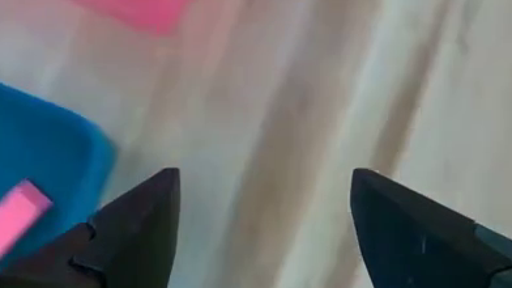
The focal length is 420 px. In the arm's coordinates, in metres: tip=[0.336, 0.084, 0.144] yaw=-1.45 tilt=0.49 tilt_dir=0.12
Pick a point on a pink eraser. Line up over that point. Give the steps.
Pink eraser: at (7, 220)
Spot straight below the gripper: (253, 183)
Offset right in the image ≈ -0.149 m
Offset up in the image ≈ -0.022 m
Image right, in the arm's axes = (cos(yaw), sin(yaw)) = (cos(-1.45), sin(-1.45)) = (0.121, -0.993)
Image up, in the arm's axes = (-sin(yaw), cos(yaw)) = (0.993, 0.121)
Move = offset right · image right + offset up · image up = -0.149 · (0.121, -0.993) + (-0.022) · (0.993, 0.121) = (-0.040, 0.145) m
New position = tip + move = (0.336, 0.084) + (-0.040, 0.145) = (0.296, 0.229) m
Length of the move = √((-0.040)² + 0.145²) = 0.150 m
Lined up before moving (within 0.02 m)? 0.150 ≥ 0.02, so no
